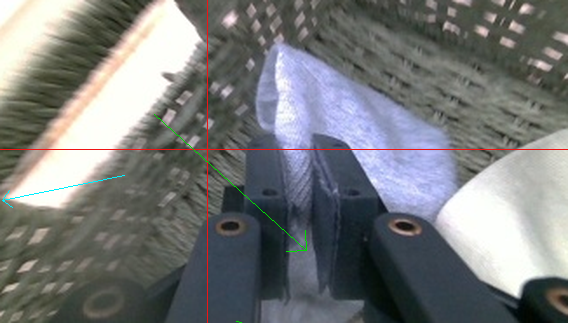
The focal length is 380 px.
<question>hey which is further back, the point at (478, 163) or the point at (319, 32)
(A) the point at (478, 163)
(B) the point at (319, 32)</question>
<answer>B</answer>
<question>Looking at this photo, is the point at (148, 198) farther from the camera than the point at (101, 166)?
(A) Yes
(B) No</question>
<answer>A</answer>
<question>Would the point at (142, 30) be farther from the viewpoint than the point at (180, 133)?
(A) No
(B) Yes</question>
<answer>A</answer>
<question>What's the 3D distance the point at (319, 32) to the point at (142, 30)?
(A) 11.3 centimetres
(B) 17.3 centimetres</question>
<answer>A</answer>
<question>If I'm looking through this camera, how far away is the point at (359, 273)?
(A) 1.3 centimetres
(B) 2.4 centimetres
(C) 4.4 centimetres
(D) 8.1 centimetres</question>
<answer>D</answer>
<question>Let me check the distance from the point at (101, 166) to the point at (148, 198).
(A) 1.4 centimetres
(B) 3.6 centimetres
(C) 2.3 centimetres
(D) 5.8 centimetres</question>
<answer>B</answer>
